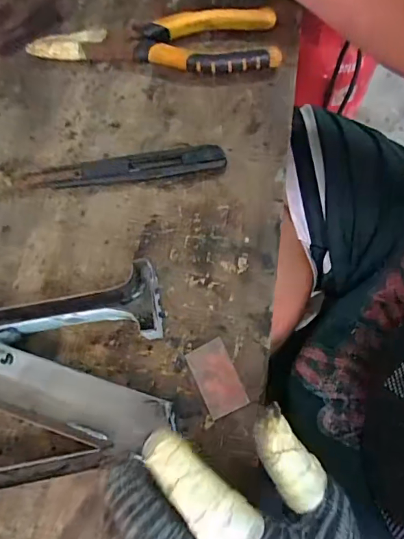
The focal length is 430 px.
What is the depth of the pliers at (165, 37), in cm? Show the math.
Opposite edges: (27, 54), (277, 46)
Physical size across the line of sight ≈ 19.5 cm
Apparent size = √((277 − 27)² + (54 − 46)²) = 250 px
Distance = focal length × physical size ÷ apparent size = 430 × 19.5 ÷ 250 = 33.5 cm
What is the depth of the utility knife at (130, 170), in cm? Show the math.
Opposite edges: (12, 187), (225, 153)
Physical size across the line of sight ≈ 15.4 cm
Apparent size = √((225 − 12)² + (187 − 153)²) = 216 px
Distance = focal length × physical size ÷ apparent size = 430 × 15.4 ÷ 216 = 30.7 cm
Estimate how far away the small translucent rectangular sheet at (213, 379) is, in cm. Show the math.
Opposite edges: (201, 345), (232, 412)
Physical size across the line of sight ≈ 4.7 cm
Apparent size = √((232 − 201)² + (412 − 345)²) = 74 px
Distance = focal length × physical size ÷ apparent size = 430 × 4.7 ÷ 74 = 27.3 cm
